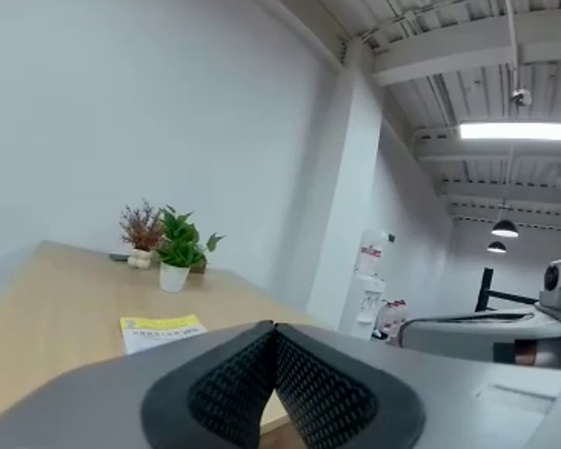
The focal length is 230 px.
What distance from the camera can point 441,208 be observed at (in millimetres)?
4959

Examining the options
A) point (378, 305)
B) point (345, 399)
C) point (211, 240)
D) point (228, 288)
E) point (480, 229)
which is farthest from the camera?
point (480, 229)

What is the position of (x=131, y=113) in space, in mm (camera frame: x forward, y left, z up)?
(955, 743, 553)

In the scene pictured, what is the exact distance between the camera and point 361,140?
1.91 meters

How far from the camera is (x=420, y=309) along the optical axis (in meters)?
4.67

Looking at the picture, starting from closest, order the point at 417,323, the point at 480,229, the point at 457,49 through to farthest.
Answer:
the point at 417,323
the point at 457,49
the point at 480,229

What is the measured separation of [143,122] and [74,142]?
13.88 inches

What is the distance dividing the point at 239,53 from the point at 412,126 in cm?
306.1

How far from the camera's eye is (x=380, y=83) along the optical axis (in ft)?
6.73

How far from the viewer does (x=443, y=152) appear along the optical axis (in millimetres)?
3165

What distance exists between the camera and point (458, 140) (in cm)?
300.0

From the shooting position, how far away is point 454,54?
4.492ft

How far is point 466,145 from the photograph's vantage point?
2.92m

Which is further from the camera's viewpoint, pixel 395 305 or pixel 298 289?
pixel 395 305

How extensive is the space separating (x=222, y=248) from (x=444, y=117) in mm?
3319

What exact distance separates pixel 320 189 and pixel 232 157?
76.2 centimetres

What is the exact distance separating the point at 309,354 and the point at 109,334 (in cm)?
52.1

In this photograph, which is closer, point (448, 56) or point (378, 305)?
point (448, 56)

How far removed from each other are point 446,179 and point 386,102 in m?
3.15

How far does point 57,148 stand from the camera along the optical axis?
756 mm

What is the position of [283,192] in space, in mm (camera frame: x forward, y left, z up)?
(1712, -24, 235)

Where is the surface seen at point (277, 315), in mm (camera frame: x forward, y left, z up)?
(839, 10, -344)

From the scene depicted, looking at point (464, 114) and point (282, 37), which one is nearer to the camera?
point (282, 37)
